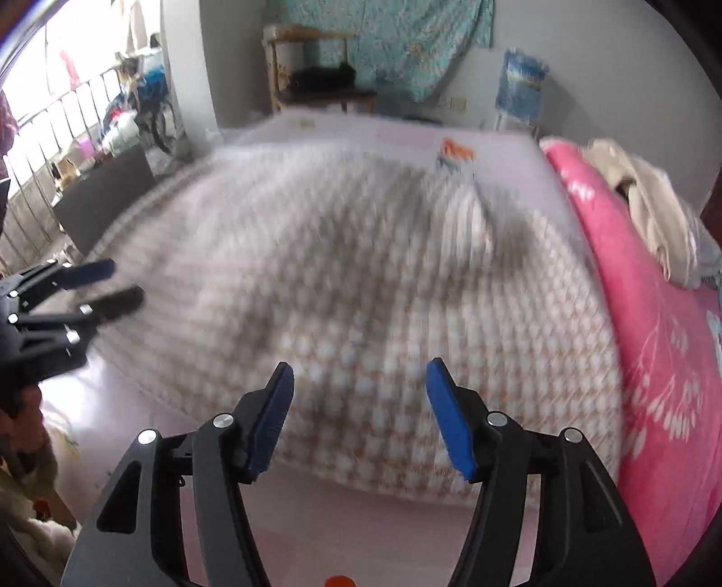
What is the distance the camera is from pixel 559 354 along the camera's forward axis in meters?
0.143

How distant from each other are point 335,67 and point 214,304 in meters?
1.325

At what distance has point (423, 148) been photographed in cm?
40.9

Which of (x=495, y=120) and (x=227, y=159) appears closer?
(x=227, y=159)

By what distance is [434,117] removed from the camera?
140.4 cm

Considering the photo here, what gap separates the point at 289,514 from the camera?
11.3 centimetres

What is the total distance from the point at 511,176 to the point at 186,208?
1.413ft

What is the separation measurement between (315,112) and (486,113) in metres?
1.340

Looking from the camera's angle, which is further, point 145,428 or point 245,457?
point 145,428

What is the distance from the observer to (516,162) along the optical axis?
36.5cm

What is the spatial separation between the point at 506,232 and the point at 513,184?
0.190 m

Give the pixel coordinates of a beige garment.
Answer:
(650, 202)

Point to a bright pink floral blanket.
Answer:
(668, 361)

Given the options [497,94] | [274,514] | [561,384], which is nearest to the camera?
[274,514]

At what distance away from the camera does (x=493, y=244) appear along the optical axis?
0.618ft

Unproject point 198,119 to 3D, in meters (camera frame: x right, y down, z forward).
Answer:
(-0.914, -1.030, 1.158)

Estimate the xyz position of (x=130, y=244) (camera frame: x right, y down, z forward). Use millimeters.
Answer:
(-242, -58, 219)

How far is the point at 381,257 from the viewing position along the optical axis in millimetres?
184

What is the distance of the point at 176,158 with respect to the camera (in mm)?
1296
